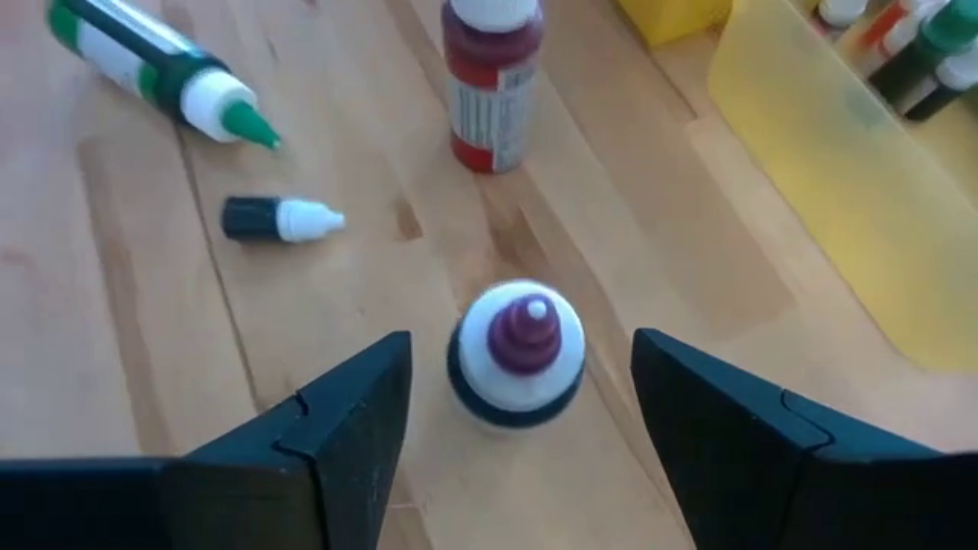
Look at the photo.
Were the green-tipped bottle @ 153,69 moved across to the gripper's other side, would it appear left of the gripper in the image?
a. yes b. no
b
Drag the small dark dropper bottle @ 283,219 horizontally toward the nearest side edge of the frame. Which of its sides is at the back, left or right?
a. right b. left
a
If the small purple-capped bottle @ 518,350 were in the middle of the frame, which direction, left or right, would the camera turn to put the small dark dropper bottle @ 283,219 there instead?
a. left b. right
a
If a laser pointer held at the green-tipped bottle @ 153,69 put its dot on the small purple-capped bottle @ 518,350, in which direction across the image was it shining, left or right?
a. left b. right
b
In a depth map from this camera where larger values mean farther, would the small purple-capped bottle @ 518,350 have a smaller value than the green-tipped bottle @ 153,69?
a. no b. yes
b
With view-space z negative in front of the camera, would the green-tipped bottle @ 153,69 or the small purple-capped bottle @ 518,350 have a z of smaller magnitude? Pick the small purple-capped bottle @ 518,350 or the green-tipped bottle @ 153,69.
a. the green-tipped bottle b. the small purple-capped bottle
b
